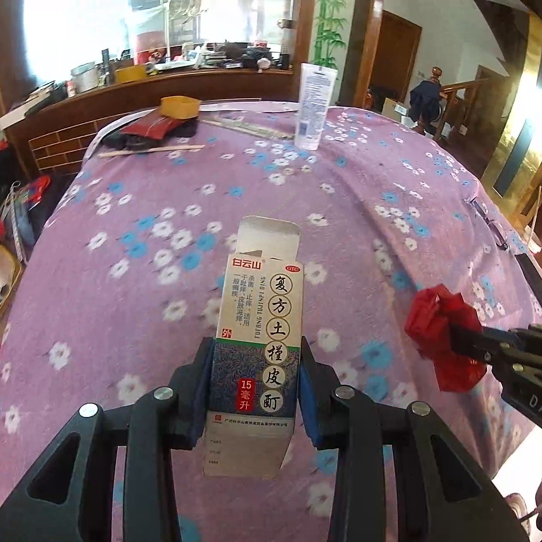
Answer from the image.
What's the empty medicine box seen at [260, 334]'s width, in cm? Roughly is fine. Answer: 3 centimetres
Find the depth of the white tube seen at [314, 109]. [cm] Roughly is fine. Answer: 36 centimetres
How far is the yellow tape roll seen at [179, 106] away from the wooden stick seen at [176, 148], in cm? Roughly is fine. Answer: 9 centimetres
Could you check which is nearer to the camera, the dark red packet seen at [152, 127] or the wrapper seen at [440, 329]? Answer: The wrapper
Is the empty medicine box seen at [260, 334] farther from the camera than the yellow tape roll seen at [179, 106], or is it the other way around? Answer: The yellow tape roll
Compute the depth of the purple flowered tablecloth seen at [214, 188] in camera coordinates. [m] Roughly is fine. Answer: 0.32 metres
